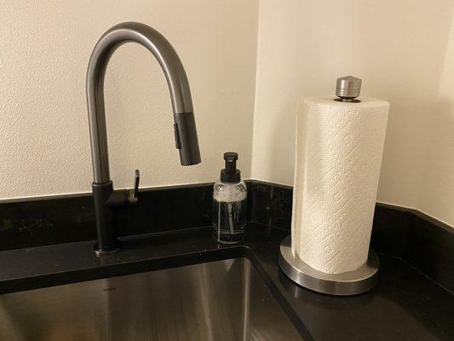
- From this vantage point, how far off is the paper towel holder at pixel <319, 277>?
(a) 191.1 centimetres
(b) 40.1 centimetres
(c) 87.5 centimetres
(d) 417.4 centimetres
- c
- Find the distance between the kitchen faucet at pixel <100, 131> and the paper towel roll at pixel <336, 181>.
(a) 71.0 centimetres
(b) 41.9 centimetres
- b
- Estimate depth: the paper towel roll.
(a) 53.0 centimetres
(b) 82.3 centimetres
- b
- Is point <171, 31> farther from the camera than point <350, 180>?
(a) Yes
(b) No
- a
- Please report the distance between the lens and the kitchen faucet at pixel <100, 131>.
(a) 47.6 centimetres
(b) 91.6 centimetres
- b
